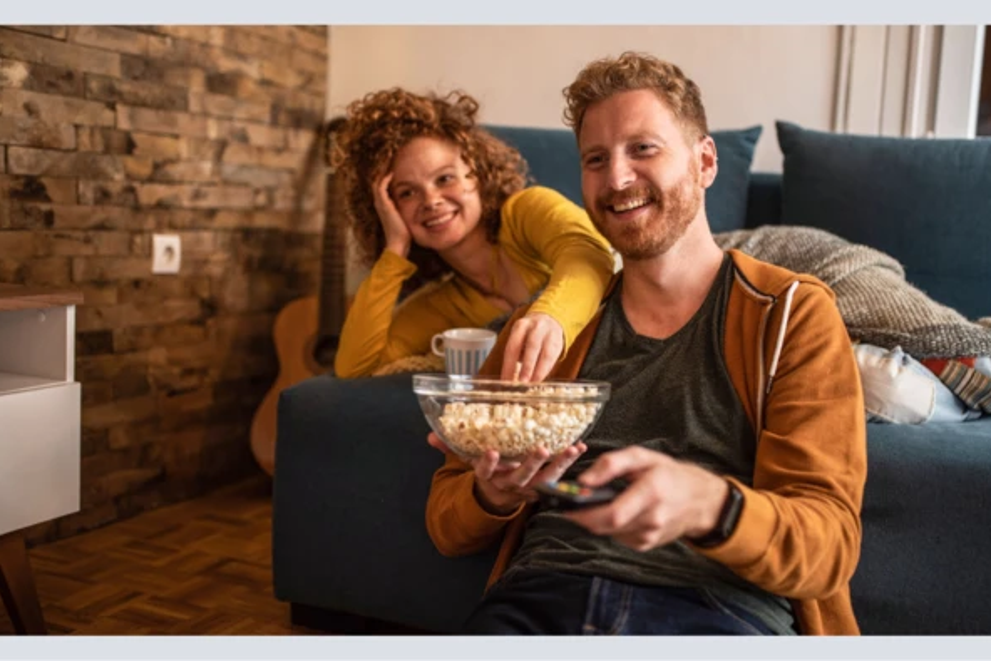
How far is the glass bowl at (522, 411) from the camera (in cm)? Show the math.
Opposite edges: (411, 388), (609, 398)
True span ~ 20.3 cm
Span in pixels = sqrt((609 - 411)**2 + (398 - 388)**2) = 198 px
Focal length ~ 1050 px
Distance = focal length * true span / span in pixels = 1050 * 20.3 / 198 = 107.7 cm
